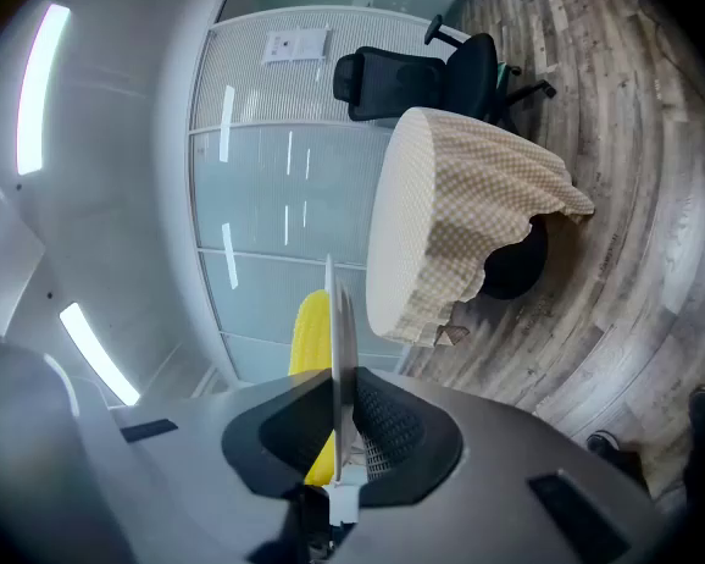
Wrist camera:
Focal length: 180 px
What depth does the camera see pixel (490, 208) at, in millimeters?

Approx. 279 millimeters

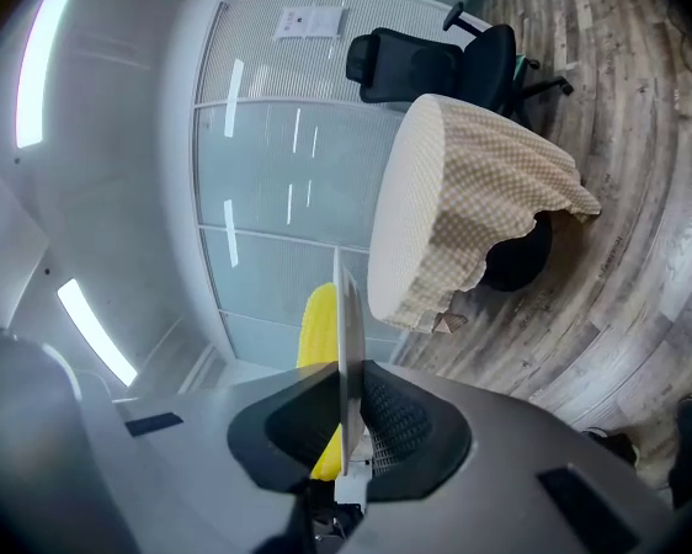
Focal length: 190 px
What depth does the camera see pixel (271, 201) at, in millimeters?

Approx. 1335 millimeters

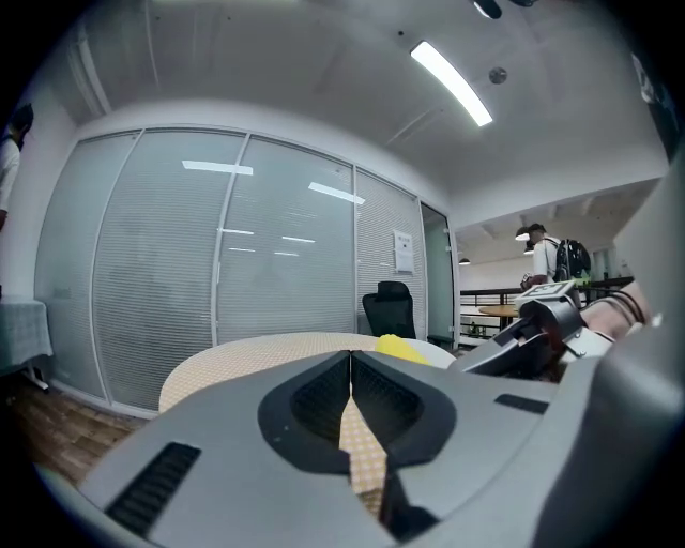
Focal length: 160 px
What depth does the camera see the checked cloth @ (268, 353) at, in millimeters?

Approx. 628 millimeters

